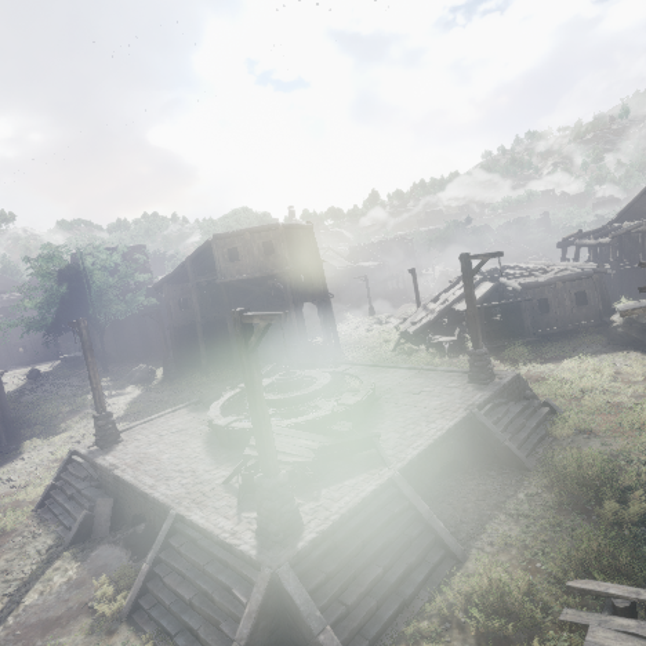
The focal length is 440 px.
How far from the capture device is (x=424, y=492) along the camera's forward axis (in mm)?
11876

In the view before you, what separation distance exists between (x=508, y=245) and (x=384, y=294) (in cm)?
2208

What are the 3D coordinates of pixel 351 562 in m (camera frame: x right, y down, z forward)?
(0.56, 4.82, 9.28)

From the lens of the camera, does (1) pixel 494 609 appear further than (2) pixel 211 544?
No

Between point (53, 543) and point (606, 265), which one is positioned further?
point (606, 265)

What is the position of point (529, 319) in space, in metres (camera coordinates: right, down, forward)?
(11.96, -0.27, 25.85)

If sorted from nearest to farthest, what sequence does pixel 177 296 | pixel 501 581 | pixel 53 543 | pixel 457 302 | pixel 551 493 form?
pixel 501 581, pixel 551 493, pixel 53 543, pixel 457 302, pixel 177 296

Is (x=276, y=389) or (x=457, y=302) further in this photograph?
(x=457, y=302)

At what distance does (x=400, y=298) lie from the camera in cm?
7325

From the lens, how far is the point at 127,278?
3696 cm

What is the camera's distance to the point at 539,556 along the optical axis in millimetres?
9882

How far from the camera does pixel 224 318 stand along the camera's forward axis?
3384 centimetres

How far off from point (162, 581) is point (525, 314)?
22694mm

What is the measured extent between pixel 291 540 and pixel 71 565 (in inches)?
285

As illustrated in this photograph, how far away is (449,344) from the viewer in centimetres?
2708

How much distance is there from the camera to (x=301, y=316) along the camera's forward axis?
31870mm

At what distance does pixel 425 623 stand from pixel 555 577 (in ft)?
9.32

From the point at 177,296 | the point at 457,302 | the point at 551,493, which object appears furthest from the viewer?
the point at 177,296

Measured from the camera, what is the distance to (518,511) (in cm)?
1142

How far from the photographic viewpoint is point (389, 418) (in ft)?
48.1

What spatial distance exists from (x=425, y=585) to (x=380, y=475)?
2.41 meters

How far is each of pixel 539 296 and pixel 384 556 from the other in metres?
21.3

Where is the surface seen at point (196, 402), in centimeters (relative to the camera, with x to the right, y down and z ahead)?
(-558, 344, 1965)
